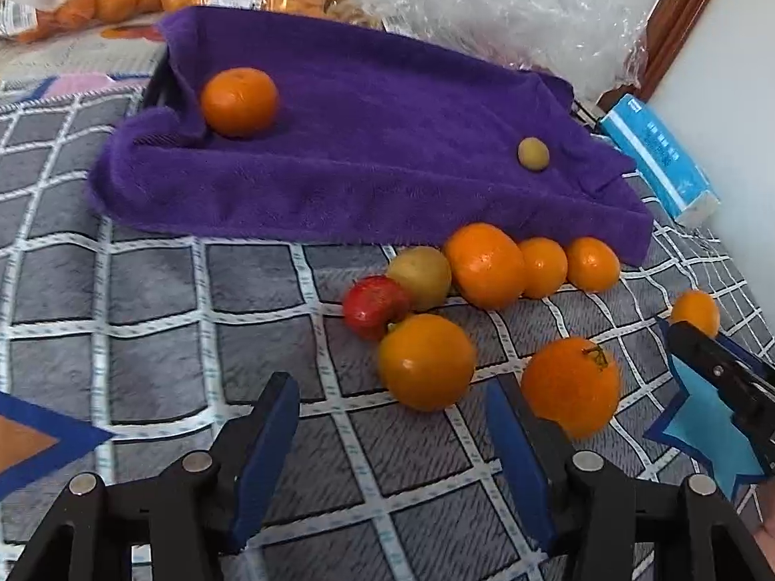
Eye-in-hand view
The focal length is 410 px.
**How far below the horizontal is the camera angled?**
46 deg

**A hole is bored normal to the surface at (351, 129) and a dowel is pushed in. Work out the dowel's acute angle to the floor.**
88 deg

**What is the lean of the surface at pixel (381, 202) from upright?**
18 deg

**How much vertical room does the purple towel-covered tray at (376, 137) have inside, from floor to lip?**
1.3 in

